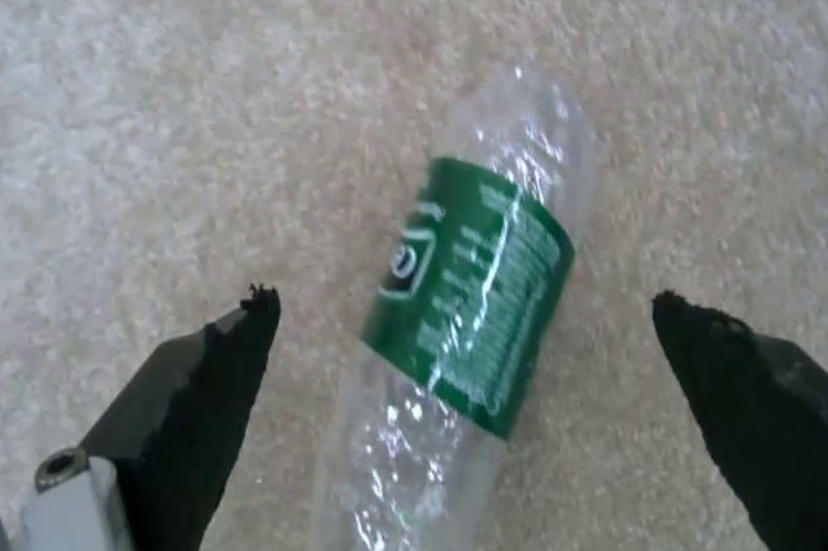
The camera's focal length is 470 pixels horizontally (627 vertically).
Question: Looking at the picture, what's the actual width of the green label at pixel 472,285 (inches)?
Answer: Best guess: 2.1 in.

Question: Camera distance of the bottle at pixel 411,456 (inches)?
Answer: 5.7 in.

Question: i need the depth for the green label at pixel 472,285
Answer in inches.
Answer: 5.5 in from the camera.

